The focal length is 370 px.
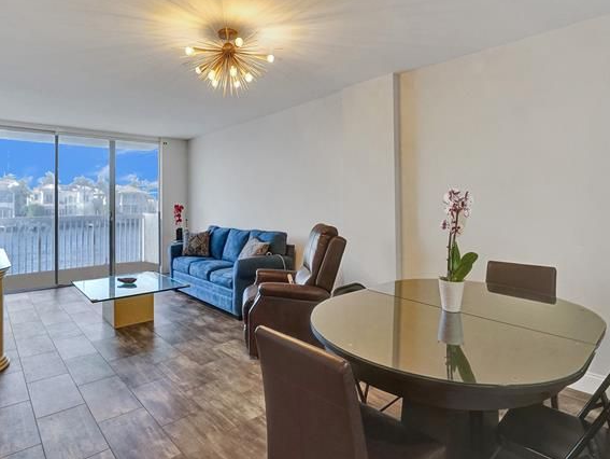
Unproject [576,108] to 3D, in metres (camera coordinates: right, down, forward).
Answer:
(1.89, -0.87, 2.69)

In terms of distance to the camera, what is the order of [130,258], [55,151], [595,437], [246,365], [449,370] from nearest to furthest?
[449,370]
[595,437]
[246,365]
[55,151]
[130,258]

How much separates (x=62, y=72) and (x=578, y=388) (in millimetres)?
4899

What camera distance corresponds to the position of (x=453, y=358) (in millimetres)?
1400

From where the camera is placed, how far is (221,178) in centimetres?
594

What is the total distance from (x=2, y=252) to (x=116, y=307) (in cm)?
138

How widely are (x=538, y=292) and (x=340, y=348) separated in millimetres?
1727

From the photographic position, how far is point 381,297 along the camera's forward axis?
2.23 m

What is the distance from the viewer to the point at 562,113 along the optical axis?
2742 millimetres

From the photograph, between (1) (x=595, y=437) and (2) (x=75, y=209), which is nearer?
(1) (x=595, y=437)

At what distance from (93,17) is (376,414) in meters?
2.75

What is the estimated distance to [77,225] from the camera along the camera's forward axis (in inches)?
223

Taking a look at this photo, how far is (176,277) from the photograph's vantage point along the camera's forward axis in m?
5.27

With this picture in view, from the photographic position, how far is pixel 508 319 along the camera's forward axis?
6.10 ft

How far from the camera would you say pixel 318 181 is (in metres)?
4.37

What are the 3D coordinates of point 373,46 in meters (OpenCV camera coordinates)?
(0.54, -1.46, 2.86)

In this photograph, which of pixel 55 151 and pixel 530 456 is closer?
pixel 530 456

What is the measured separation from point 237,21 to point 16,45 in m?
1.77

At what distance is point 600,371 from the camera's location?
2.79 m

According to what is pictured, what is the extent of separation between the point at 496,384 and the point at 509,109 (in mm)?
2493

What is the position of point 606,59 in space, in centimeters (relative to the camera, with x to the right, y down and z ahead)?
(200, -115, 255)

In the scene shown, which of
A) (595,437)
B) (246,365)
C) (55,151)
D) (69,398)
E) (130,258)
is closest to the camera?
(595,437)

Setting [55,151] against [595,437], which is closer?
[595,437]
